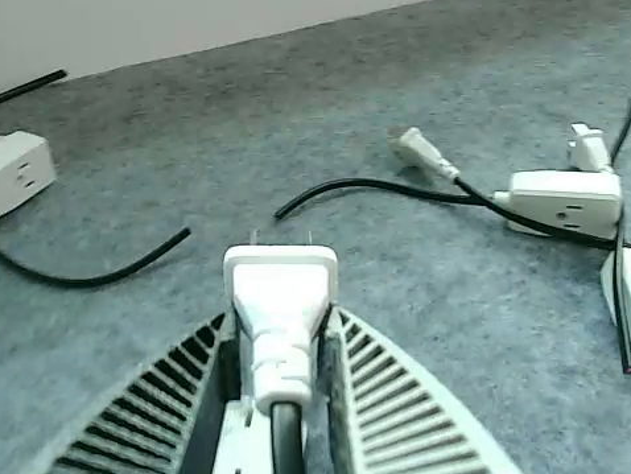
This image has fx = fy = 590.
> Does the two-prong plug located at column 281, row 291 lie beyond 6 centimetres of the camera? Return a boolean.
true
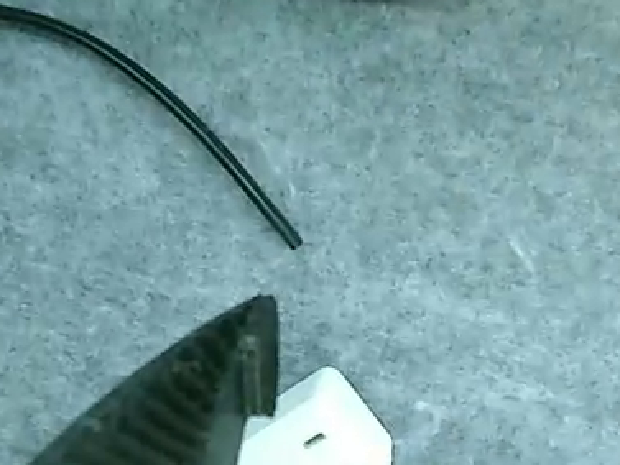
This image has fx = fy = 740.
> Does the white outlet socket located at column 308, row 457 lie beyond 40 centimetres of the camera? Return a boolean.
false
